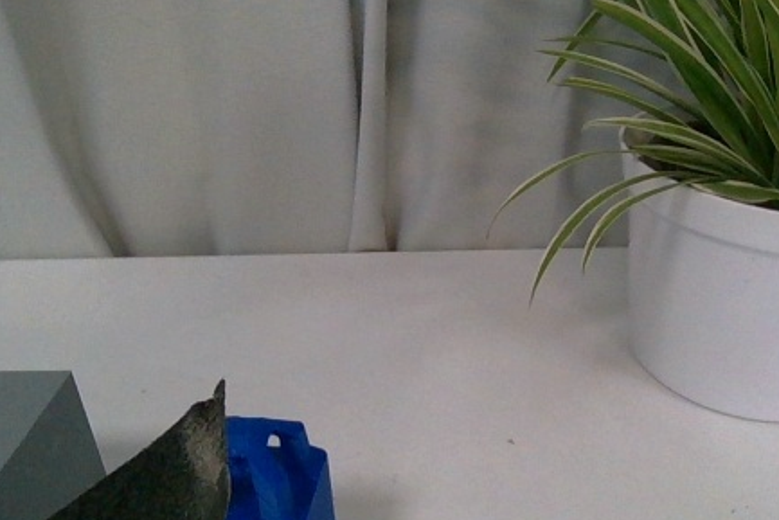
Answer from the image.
Looking down the gripper's axis, the fingertips are behind the white pot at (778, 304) by 227 millimetres.
Compared with the jaws, the white pot is off to the right.
